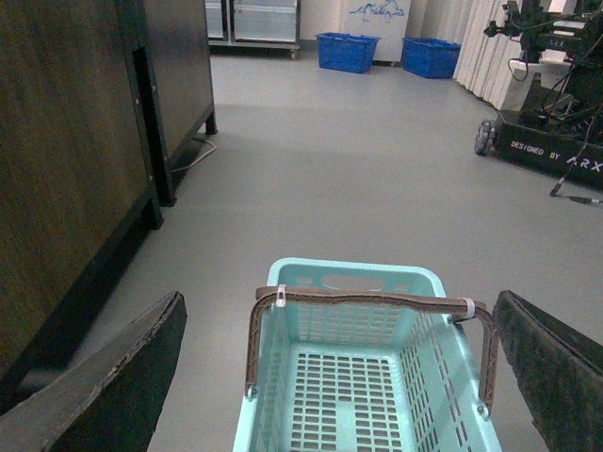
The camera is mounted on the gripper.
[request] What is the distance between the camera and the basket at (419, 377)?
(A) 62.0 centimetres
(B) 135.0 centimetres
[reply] A
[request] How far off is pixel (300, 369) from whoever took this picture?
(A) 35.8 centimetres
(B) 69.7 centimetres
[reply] B
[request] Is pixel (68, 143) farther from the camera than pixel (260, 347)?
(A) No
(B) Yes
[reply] B
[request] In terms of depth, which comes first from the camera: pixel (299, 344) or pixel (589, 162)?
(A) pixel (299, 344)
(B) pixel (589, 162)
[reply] A
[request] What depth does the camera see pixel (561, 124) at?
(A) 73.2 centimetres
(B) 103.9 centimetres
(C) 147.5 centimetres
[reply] C
